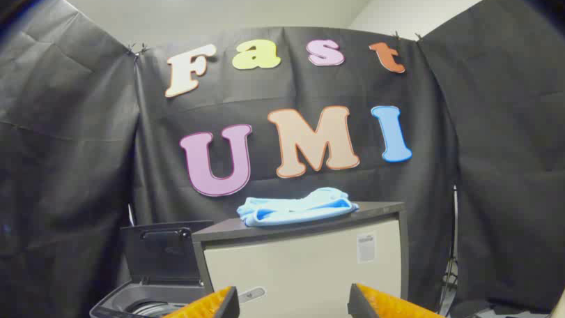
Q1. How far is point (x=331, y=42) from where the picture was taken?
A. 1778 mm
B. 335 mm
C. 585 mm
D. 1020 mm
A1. D.

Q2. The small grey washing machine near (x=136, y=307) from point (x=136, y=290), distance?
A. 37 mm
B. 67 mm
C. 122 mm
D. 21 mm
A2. B.

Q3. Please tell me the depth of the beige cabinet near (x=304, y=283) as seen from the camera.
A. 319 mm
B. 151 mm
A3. A.

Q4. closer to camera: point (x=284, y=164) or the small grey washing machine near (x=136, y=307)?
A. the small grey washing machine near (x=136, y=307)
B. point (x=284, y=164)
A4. A.

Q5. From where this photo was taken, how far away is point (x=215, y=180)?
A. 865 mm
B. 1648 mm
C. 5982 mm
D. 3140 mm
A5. A.

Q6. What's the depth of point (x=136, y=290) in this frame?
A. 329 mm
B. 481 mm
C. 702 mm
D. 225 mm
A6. B.

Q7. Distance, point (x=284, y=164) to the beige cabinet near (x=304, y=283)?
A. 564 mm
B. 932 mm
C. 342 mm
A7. A.

